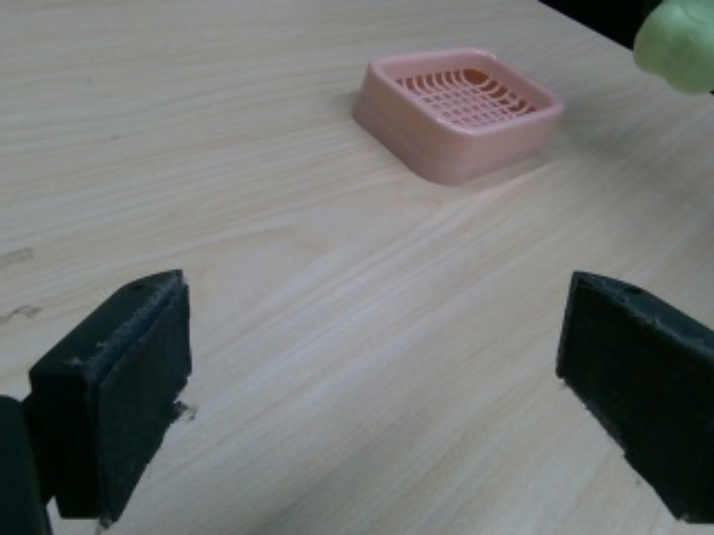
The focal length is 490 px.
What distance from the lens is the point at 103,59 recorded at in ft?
0.890

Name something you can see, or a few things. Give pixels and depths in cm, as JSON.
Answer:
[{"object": "soap", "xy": [699, 41], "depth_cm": 26.1}, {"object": "dish", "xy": [460, 108], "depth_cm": 31.2}]

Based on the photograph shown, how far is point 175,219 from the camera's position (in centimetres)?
20.5

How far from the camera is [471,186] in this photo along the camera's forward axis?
0.286 metres

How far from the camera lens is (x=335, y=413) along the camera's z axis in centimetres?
16.7

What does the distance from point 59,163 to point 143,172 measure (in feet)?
0.117

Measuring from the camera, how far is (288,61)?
12.93 inches

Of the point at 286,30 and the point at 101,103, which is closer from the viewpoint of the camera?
the point at 101,103

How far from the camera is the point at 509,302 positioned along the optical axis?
0.228 m

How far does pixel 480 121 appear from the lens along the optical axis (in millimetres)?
306

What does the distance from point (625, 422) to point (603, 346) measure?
1.4 cm

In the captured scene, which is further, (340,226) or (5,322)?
(340,226)

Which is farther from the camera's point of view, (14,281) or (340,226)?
(340,226)

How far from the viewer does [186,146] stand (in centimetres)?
24.0

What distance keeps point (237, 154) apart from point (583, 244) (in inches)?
7.71

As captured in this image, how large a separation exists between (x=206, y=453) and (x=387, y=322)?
8.7 cm

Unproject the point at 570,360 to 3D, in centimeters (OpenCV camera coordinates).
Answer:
(4.4, 1.9, 10.2)

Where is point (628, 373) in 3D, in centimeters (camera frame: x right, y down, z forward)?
(4.7, 1.8, 8.6)
